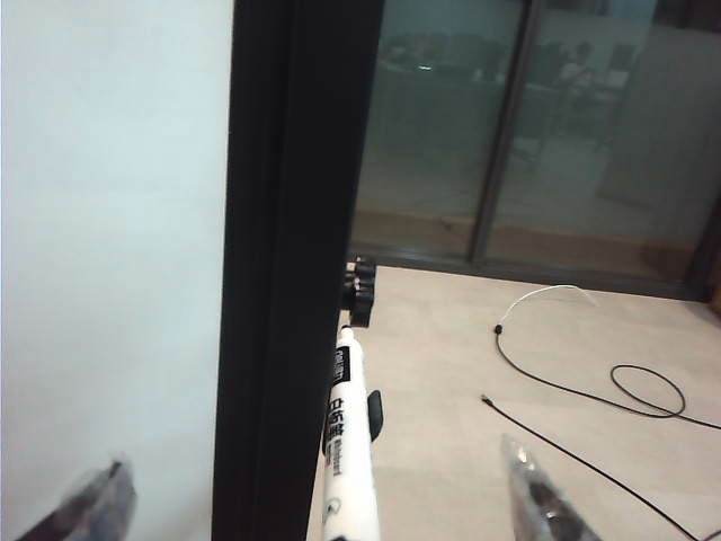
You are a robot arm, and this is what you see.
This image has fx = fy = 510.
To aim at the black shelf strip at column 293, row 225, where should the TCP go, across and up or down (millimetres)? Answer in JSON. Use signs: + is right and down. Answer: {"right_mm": -12, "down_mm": -21}
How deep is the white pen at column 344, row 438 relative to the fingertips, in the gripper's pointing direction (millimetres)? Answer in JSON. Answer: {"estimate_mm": 47}
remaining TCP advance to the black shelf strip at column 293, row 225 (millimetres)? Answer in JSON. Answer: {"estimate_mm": 58}
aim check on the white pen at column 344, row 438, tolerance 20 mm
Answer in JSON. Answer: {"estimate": false}
